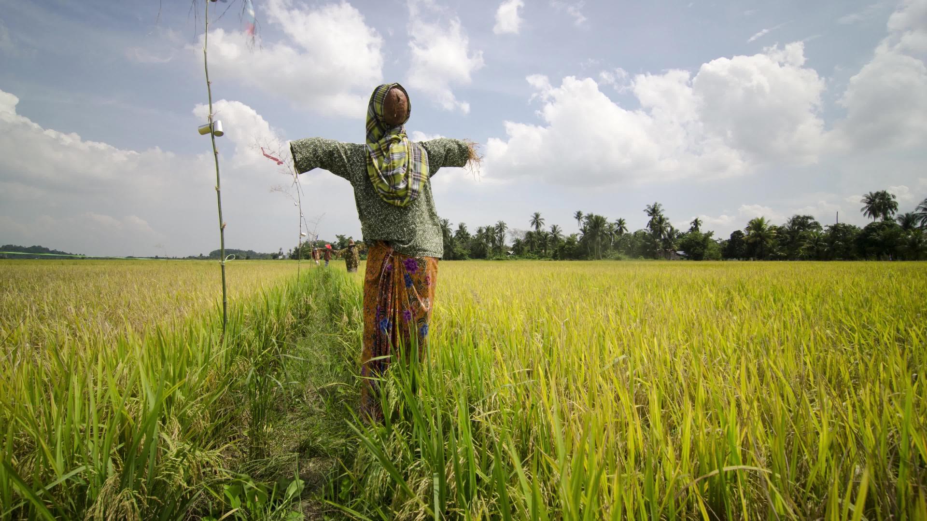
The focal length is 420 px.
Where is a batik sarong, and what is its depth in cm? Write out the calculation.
Position in the image: (392, 316)
Endpoints: (370, 418), (405, 255)
Span in the image = √((405 - 370)² + (418 - 255)²) = 167 px
Actual span ≈ 78.1 cm
Depth = focal length × actual span / span in the image = 420 × 78.1 / 167 = 196.4 cm
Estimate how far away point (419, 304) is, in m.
1.941
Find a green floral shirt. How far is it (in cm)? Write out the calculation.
Position in the image: (370, 206)
Endpoints: (292, 141), (440, 228)
Span in the image = √((440 - 292)² + (228 - 141)²) = 172 px
Actual span ≈ 80.7 cm
Depth = focal length × actual span / span in the image = 420 × 80.7 / 172 = 197.1 cm
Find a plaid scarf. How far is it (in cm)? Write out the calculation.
Position in the image: (393, 155)
Endpoints: (376, 87), (405, 205)
Span in the image = √((405 - 376)² + (205 - 87)²) = 122 px
Actual span ≈ 54.9 cm
Depth = focal length × actual span / span in the image = 420 × 54.9 / 122 = 189.0 cm
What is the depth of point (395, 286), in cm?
195.3
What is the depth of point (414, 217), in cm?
193.8
